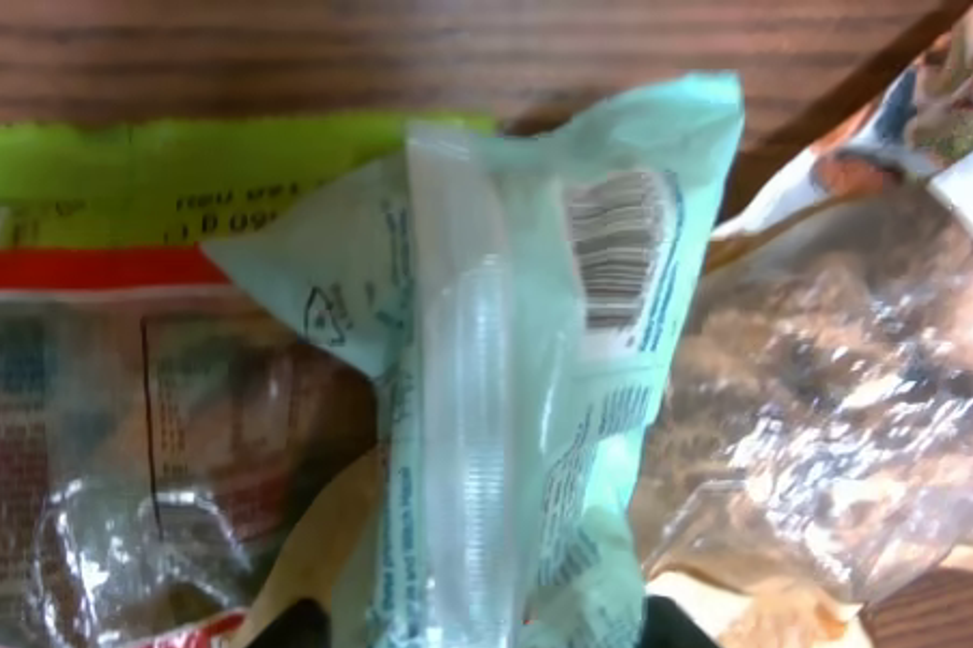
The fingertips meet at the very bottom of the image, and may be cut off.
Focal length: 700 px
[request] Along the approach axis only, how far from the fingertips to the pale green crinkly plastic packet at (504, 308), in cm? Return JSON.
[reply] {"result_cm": 1.5}
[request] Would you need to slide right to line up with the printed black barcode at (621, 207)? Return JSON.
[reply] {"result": true}
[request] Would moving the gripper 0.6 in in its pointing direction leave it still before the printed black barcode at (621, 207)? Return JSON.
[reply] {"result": true}
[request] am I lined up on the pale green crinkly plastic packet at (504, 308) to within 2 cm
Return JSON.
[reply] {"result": false}
